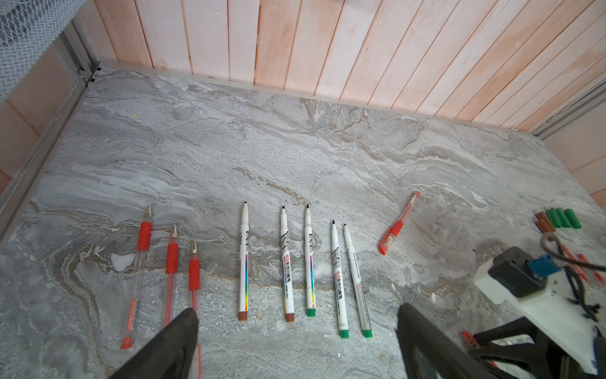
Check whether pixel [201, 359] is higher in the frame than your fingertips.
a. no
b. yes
a. no
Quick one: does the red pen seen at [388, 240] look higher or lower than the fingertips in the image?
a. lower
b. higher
b. higher
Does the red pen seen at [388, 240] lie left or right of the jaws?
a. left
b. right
b. right
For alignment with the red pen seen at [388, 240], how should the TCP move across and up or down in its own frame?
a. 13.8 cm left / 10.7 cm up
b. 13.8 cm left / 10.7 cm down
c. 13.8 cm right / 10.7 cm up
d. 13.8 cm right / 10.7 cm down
d. 13.8 cm right / 10.7 cm down
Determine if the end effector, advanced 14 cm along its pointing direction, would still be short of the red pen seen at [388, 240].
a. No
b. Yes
b. Yes
